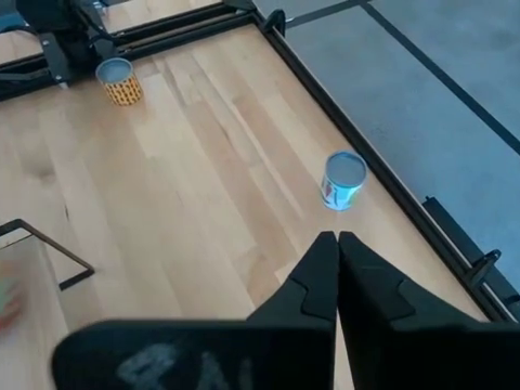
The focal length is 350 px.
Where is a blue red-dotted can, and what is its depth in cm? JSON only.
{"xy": [347, 168], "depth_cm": 54.1}
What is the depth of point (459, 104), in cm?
193.1
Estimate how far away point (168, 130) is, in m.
0.648
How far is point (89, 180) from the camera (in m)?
0.588
